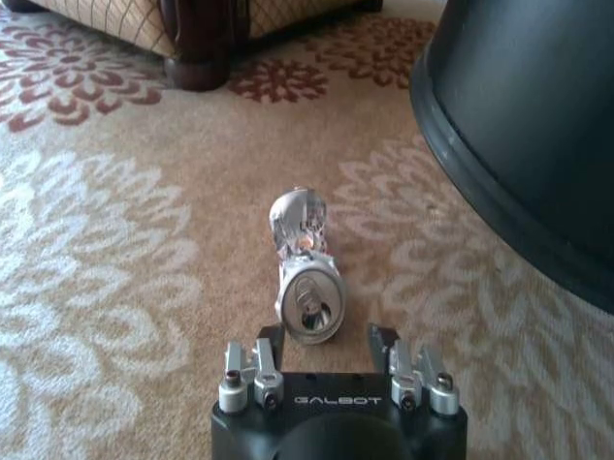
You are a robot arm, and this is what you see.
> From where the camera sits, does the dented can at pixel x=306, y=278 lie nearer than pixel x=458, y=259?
Yes.
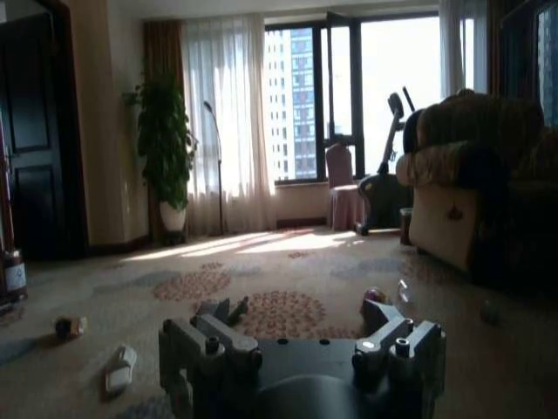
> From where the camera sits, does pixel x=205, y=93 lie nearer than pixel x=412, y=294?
No.
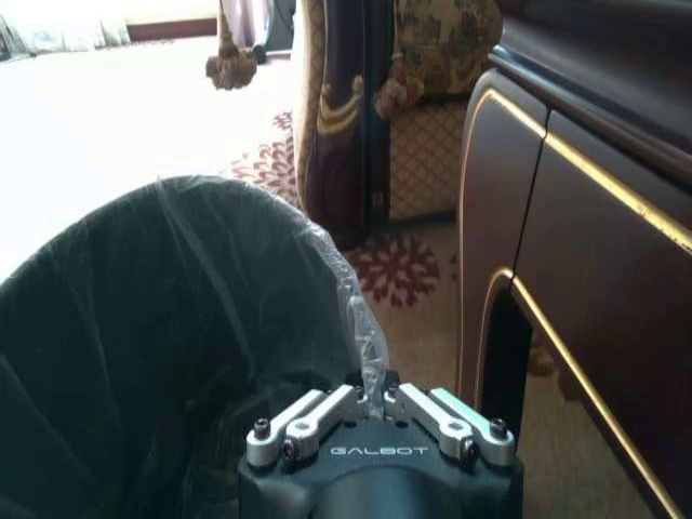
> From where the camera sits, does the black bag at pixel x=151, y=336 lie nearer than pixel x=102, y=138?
Yes.
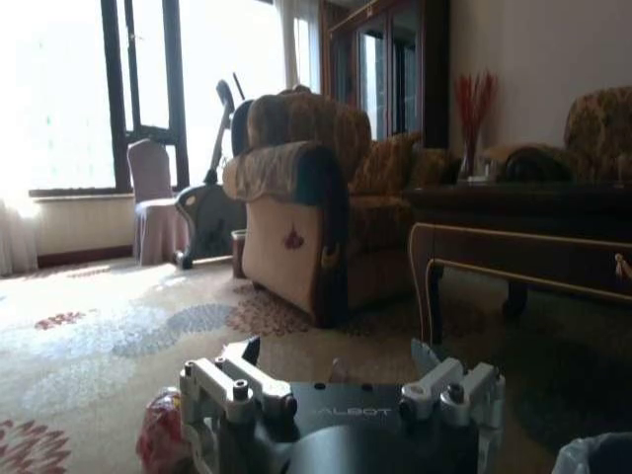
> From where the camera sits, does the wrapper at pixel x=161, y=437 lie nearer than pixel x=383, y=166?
Yes.
